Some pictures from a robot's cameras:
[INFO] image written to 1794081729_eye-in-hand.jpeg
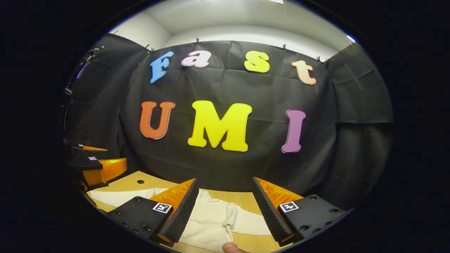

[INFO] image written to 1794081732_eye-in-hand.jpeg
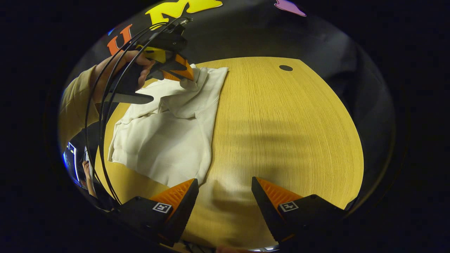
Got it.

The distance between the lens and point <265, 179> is 6 inches.
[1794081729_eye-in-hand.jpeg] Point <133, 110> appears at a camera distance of 27 inches.
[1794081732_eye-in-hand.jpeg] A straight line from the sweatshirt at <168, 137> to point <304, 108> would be 13 inches long.
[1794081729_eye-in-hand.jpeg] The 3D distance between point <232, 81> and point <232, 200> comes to 34 inches.
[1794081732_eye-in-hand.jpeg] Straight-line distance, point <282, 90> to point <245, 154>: 9 inches.
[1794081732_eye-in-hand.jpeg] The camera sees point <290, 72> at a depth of 12 inches.
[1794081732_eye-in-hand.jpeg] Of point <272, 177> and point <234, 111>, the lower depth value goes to point <272, 177>.
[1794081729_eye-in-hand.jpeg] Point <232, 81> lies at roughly 28 inches from the camera.
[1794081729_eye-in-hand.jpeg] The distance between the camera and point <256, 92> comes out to 27 inches.
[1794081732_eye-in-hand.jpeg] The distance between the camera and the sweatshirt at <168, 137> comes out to 9 inches.
